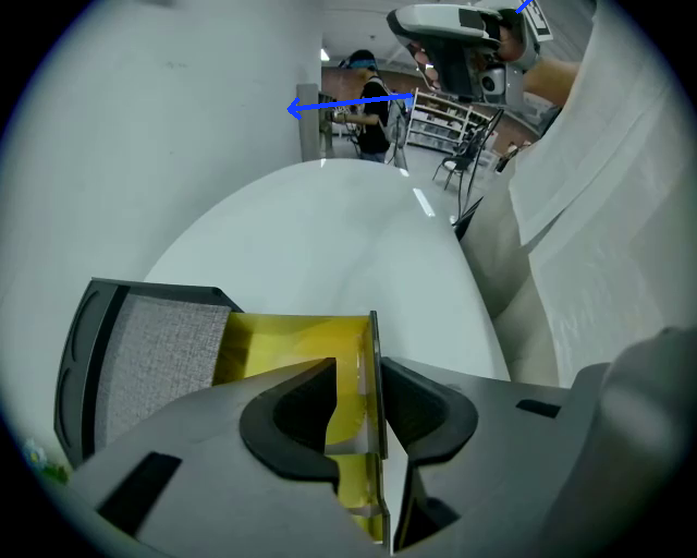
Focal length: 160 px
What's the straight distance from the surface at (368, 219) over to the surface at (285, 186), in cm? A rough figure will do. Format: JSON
{"result_cm": 21}
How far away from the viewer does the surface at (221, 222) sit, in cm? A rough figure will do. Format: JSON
{"result_cm": 25}
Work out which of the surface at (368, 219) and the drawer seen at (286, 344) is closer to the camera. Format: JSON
{"result": "drawer seen at (286, 344)"}
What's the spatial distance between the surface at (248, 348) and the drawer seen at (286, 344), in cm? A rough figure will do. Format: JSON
{"result_cm": 4}
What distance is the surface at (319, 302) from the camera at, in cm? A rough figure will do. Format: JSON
{"result_cm": 17}
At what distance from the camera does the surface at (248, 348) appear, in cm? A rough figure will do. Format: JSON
{"result_cm": 13}
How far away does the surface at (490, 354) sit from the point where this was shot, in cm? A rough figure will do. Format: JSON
{"result_cm": 14}
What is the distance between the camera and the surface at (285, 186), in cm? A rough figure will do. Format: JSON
{"result_cm": 33}
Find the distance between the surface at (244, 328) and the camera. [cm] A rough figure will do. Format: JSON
{"result_cm": 13}
